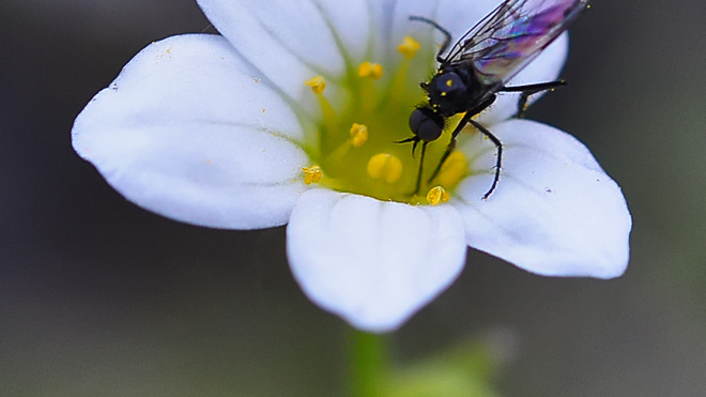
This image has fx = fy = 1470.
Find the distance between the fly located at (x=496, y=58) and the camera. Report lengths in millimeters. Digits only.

34

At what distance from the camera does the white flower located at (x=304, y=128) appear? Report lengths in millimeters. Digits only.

36

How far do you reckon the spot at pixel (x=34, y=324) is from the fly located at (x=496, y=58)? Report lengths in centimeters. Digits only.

1.7

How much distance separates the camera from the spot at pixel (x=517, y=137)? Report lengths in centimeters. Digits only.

3.5

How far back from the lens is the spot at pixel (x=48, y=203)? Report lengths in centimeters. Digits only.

4.3

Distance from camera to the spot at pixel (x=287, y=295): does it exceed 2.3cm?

yes

